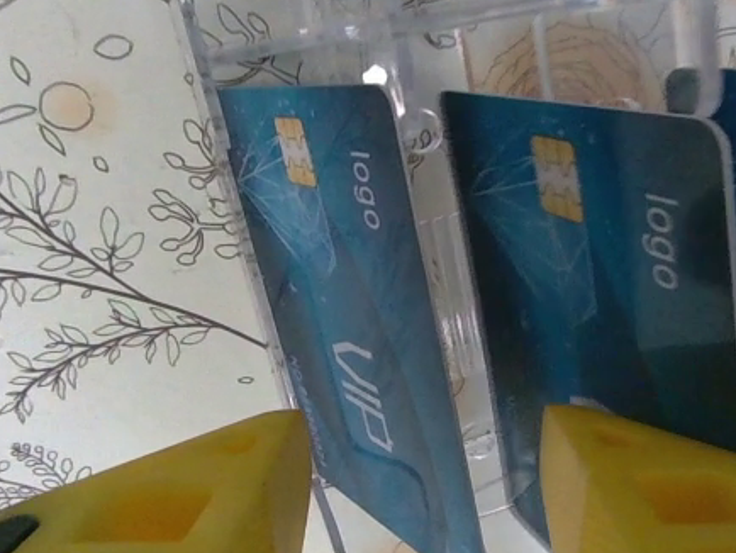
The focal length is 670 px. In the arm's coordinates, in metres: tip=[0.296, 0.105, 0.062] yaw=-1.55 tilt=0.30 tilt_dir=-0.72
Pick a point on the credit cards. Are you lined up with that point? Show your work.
Credit cards: at (356, 326)
Spot straight below the gripper: (418, 418)
Offset right in the image ≈ -0.008 m
Offset up in the image ≈ 0.009 m
Image right, in the arm's axes = (cos(yaw), sin(yaw)) = (cos(-1.55), sin(-1.55)) = (0.021, -1.000)
Image up, in the arm's axes = (-sin(yaw), cos(yaw)) = (1.000, 0.021)
Move = offset right × image right + offset up × image up = -0.008 × (0.021, -1.000) + 0.009 × (1.000, 0.021) = (0.009, 0.008) m
New position = tip + move = (0.296, 0.105) + (0.009, 0.008) = (0.305, 0.113) m
Distance to move = √(0.009² + 0.008²) = 0.012 m
Lined up (within 0.02 m)? 0.012 < 0.02, so yes
